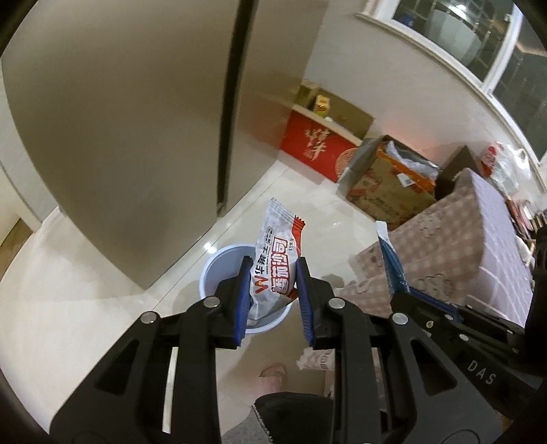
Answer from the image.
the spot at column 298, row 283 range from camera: 10 cm
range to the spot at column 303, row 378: 58 cm
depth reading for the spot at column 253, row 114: 60 cm
